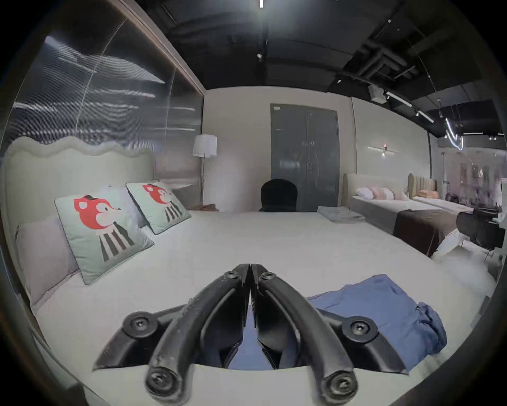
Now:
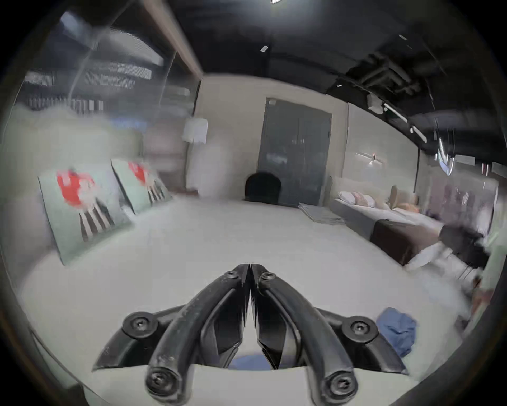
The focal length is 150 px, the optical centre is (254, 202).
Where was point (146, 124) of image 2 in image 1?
[157, 146]
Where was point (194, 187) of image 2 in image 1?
[211, 203]
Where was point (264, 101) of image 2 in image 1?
[269, 108]
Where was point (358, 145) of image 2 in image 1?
[368, 138]
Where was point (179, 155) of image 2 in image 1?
[193, 174]
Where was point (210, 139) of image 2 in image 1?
[221, 153]
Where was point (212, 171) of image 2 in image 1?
[227, 184]
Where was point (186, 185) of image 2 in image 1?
[203, 202]
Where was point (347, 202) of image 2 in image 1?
[366, 198]
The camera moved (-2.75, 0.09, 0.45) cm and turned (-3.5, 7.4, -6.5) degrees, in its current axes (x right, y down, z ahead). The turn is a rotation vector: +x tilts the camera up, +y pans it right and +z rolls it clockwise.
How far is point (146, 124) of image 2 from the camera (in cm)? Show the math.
Match in image 1: (157, 146)
Lens distortion: too large to triangulate
Depth by eye ≈ 121.8 cm
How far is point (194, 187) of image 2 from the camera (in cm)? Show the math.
Match in image 1: (211, 203)
Lens distortion: small
Without the rotation = (211, 203) rotated by (3.5, -7.4, 6.5) degrees = (190, 187)
Disparity in x = 190 - 194 = -4 px, too small to triangulate
Depth by eye ≈ 268.1 cm
